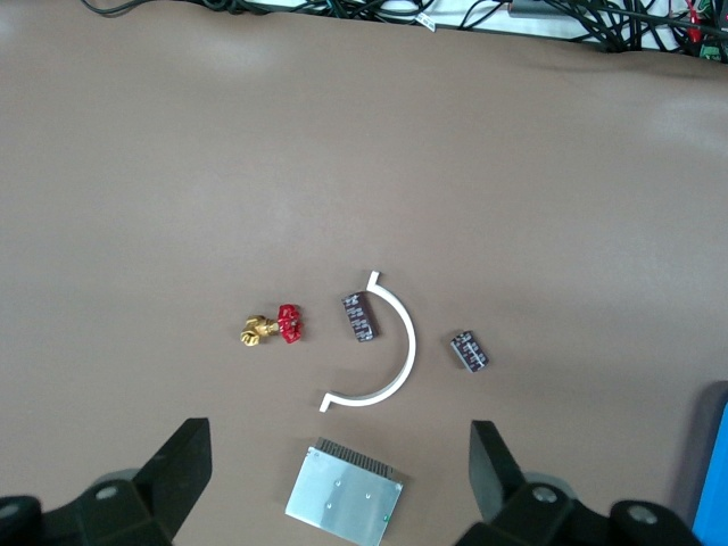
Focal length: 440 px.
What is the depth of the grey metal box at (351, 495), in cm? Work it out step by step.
True span ≈ 12.9 cm
Edge pixels: (299, 473), (391, 512)
Span in the image = √((391 − 299)² + (512 − 473)²) = 100 px
Distance from the camera = focal length × true span / span in the image = 440 × 12.9 / 100 = 56.8 cm
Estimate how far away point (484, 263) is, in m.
0.58
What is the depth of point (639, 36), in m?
0.54
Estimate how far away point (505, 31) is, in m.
0.56
